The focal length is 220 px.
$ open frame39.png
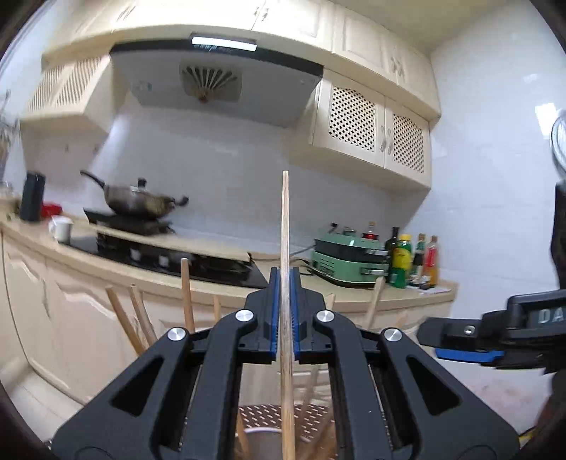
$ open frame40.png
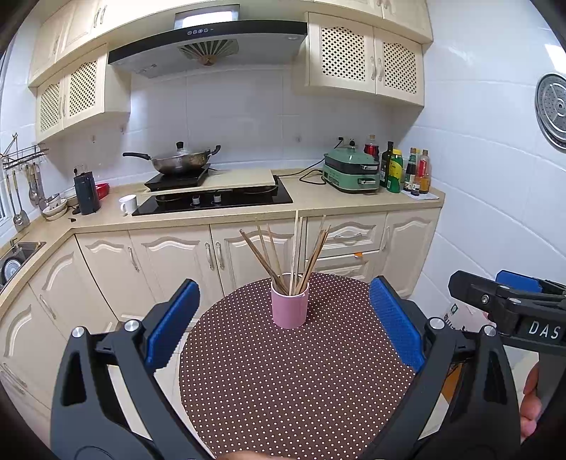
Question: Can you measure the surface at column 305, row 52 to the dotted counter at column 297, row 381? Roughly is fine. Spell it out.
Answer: one hundred twenty-three centimetres

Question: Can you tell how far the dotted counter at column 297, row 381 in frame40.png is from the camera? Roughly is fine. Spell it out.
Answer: thirty-three centimetres

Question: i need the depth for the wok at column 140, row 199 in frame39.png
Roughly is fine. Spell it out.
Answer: sixty-three centimetres

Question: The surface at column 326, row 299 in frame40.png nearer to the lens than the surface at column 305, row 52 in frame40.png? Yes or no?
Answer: yes

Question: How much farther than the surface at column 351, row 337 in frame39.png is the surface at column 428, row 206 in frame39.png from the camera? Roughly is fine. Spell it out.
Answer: ninety-seven centimetres

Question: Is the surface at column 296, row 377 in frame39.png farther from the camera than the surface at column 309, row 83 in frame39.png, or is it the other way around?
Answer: the surface at column 309, row 83 in frame39.png

